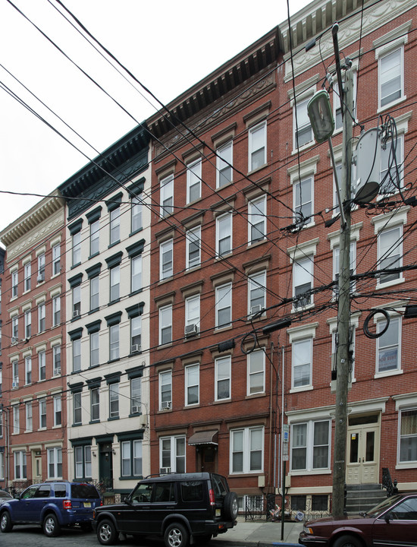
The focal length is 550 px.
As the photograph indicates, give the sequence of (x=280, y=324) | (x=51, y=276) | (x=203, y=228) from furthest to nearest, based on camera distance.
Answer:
1. (x=51, y=276)
2. (x=203, y=228)
3. (x=280, y=324)

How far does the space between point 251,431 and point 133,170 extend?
15.8 meters

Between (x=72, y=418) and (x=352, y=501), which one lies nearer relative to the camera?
(x=352, y=501)

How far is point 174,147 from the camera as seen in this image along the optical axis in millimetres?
28016

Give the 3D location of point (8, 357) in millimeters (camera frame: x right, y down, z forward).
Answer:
(-14798, 6205, 41031)

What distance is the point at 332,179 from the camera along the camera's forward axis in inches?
822

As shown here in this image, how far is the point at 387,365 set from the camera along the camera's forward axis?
1834 cm

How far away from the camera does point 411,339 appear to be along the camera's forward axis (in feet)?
58.4

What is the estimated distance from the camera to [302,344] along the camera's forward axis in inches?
826

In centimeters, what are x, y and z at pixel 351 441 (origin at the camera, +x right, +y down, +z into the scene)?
(490, 573, 1900)

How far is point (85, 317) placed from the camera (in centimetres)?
3316

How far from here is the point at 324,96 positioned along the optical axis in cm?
1089

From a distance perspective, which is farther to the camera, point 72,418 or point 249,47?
point 72,418

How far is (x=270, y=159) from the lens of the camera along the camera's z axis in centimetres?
2342

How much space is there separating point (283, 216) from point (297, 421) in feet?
26.2

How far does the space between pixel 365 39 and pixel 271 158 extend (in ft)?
18.7

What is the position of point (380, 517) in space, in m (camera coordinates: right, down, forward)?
(3.51, 4.96, 11.28)

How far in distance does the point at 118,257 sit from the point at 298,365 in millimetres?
13748

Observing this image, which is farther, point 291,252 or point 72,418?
point 72,418

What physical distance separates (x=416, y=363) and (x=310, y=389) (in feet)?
13.6

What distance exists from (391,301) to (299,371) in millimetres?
4445

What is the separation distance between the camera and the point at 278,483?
2031 cm

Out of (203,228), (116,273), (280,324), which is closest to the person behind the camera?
(280,324)
